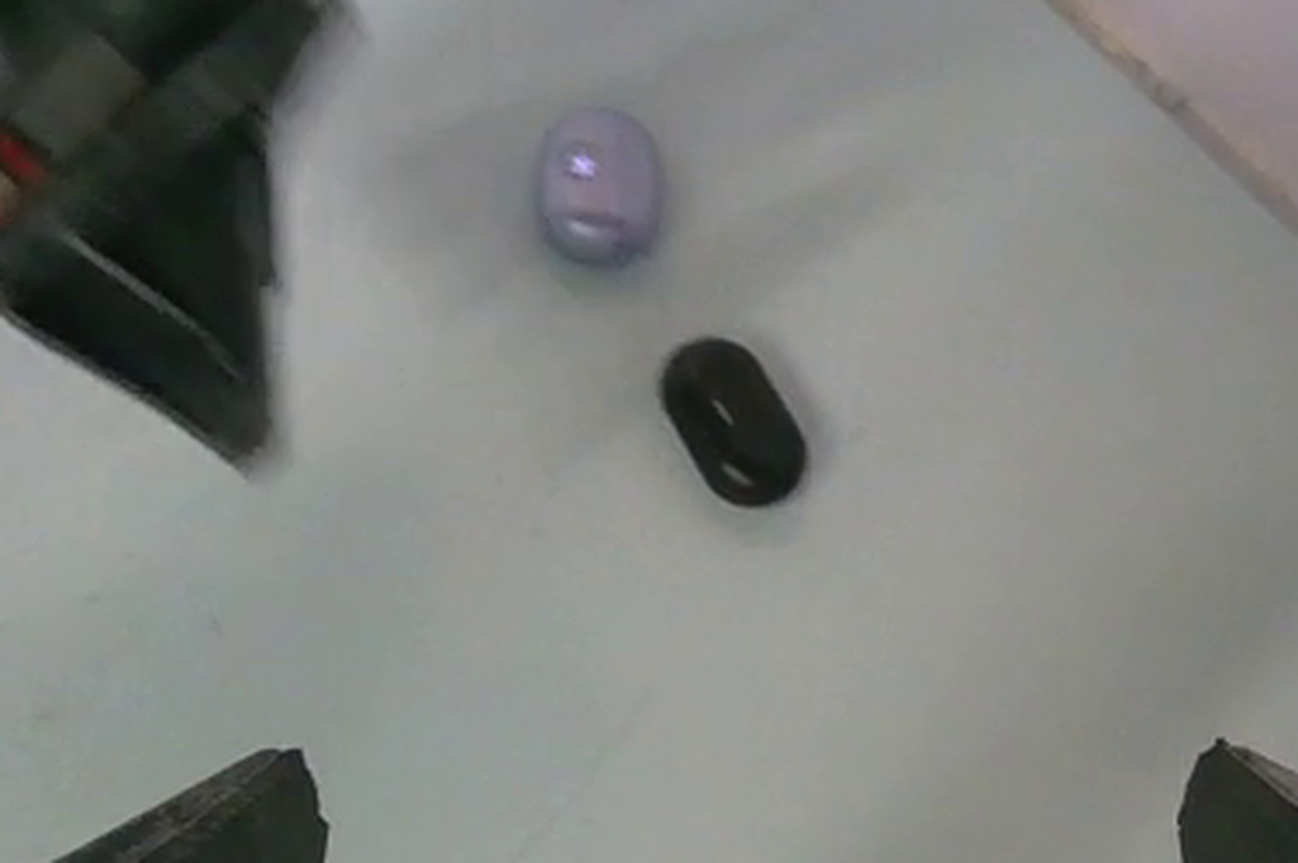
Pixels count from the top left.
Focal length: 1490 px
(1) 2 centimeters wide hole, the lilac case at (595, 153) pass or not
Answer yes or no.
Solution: No
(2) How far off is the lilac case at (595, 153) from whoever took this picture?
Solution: 54.6 centimeters
